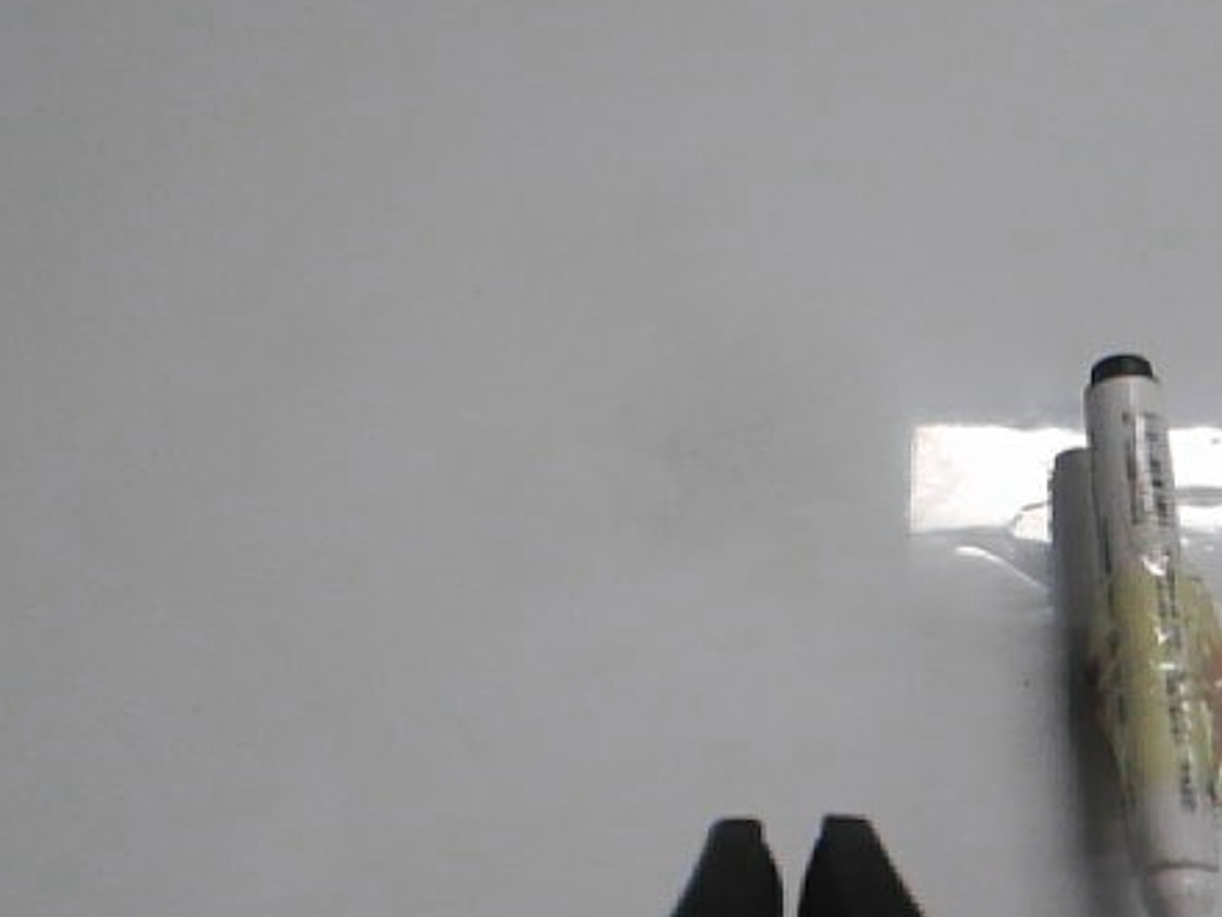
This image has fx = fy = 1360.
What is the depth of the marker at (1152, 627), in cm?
27.6
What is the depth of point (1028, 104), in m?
0.345
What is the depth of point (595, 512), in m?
0.298
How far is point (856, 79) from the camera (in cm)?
34.7
